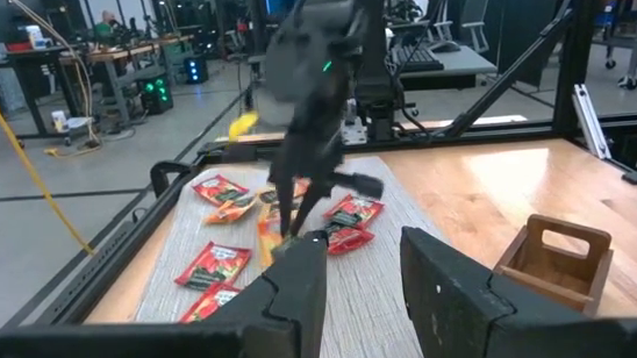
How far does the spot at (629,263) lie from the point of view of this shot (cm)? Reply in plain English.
I'd estimate 38.8cm.
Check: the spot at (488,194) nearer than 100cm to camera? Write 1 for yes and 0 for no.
1
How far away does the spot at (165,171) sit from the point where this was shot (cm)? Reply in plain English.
Approximately 69.6cm.
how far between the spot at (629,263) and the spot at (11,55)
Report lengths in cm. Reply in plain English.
Roughly 461.5cm.
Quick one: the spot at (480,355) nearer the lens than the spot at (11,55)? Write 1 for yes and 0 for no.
1
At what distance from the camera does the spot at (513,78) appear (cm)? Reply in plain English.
Roughly 68.7cm.
